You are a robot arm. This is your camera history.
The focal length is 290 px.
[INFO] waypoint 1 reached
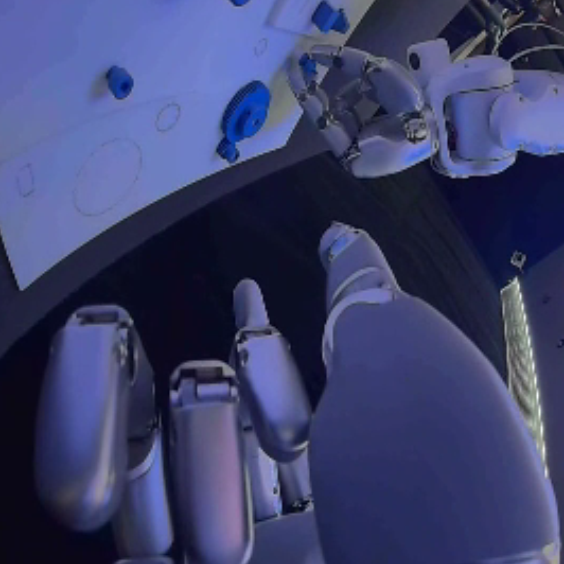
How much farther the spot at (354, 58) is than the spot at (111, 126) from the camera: 6.5 centimetres.
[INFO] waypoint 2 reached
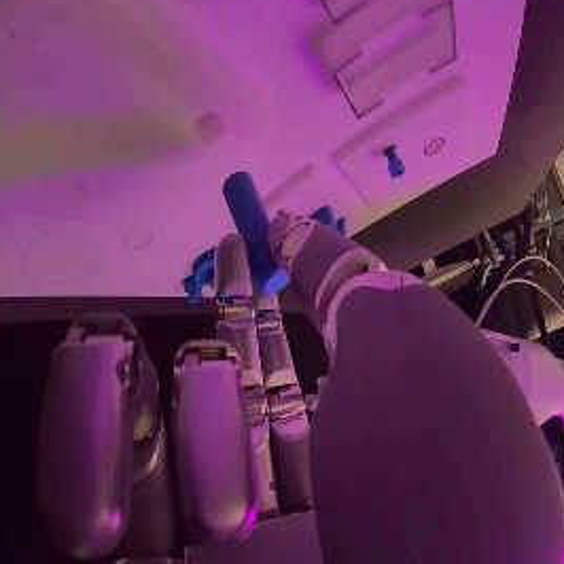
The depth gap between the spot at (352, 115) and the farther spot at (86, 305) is 7.7 centimetres.
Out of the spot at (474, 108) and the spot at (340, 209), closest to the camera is the spot at (474, 108).
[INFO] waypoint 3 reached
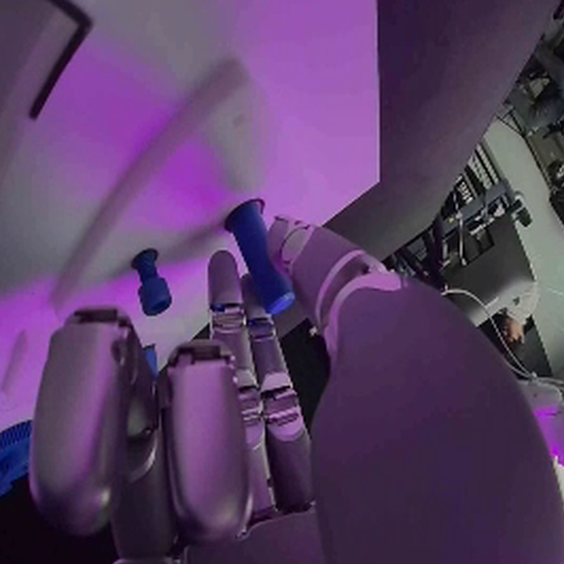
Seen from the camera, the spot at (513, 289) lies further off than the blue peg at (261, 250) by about 100.6 centimetres.
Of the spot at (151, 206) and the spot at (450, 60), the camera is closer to the spot at (151, 206).
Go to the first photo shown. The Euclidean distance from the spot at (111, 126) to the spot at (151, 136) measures 4.5 centimetres.
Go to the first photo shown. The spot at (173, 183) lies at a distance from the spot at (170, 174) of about 1.3 centimetres.
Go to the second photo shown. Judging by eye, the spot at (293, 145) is 19.6 centimetres from the camera.
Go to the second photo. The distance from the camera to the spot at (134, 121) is 13.5 centimetres.
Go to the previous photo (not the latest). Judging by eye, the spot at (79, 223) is 17.3 centimetres from the camera.
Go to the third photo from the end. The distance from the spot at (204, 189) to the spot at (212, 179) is 1.6 centimetres.
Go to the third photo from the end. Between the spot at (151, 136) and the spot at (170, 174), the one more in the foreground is the spot at (151, 136).
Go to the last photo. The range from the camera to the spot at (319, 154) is 14.6 centimetres.
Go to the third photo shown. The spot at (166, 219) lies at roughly 11.1 centimetres from the camera.
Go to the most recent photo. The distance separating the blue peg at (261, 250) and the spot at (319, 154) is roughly 5.3 centimetres.
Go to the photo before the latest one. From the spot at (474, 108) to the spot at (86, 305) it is 39.2 centimetres.
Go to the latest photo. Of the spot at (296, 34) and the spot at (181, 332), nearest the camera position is the spot at (296, 34).
